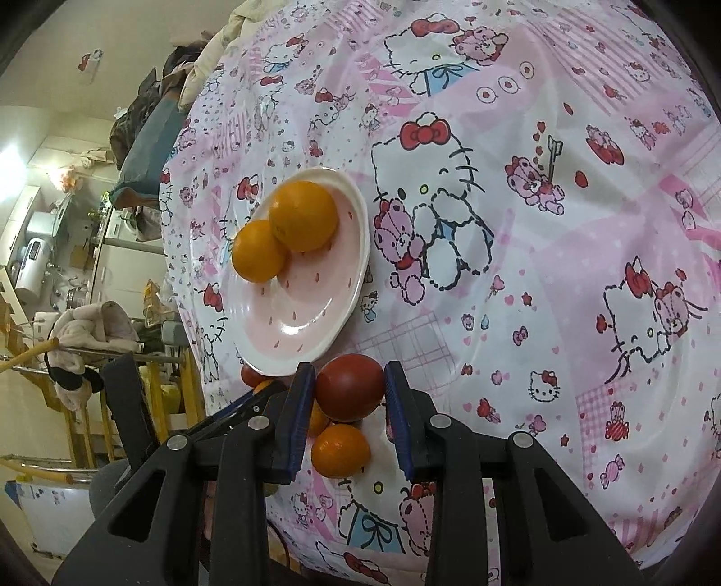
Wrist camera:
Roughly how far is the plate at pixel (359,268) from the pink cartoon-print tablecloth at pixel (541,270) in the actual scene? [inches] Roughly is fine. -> 5 inches.
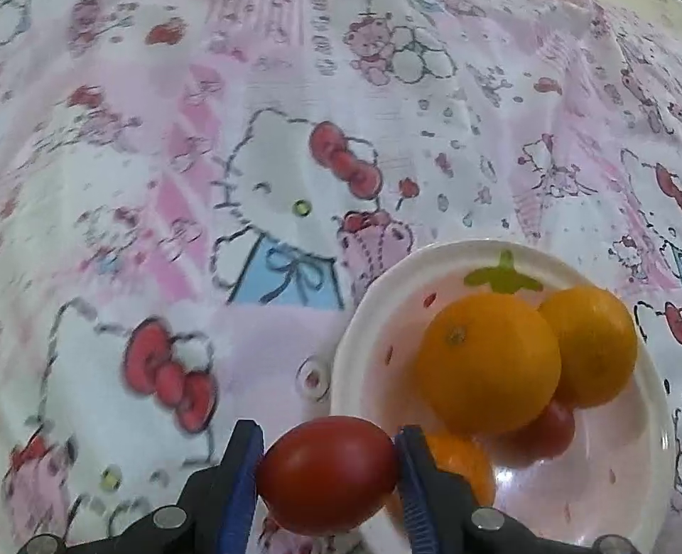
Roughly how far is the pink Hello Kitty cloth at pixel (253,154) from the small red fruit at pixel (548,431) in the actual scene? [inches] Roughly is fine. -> 8 inches.
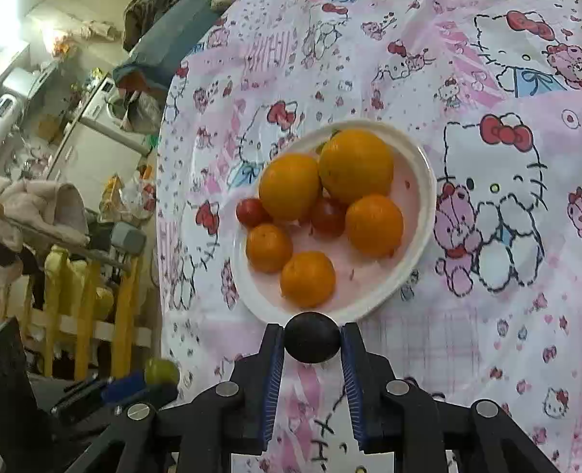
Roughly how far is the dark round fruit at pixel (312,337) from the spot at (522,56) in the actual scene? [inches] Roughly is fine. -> 12 inches.
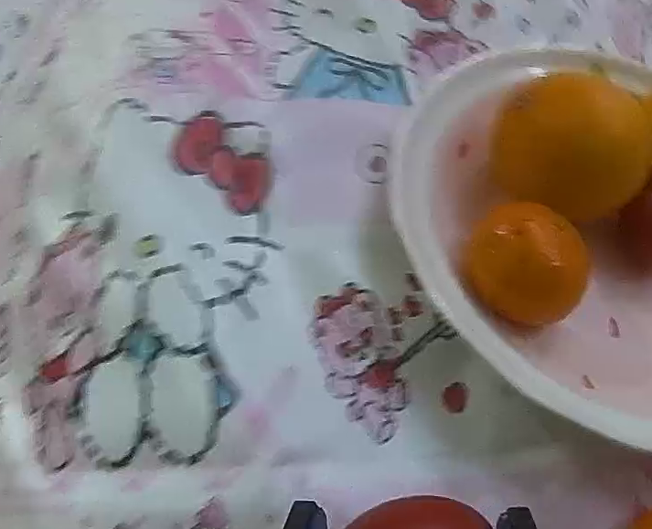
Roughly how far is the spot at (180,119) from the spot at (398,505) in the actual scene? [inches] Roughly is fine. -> 7 inches.
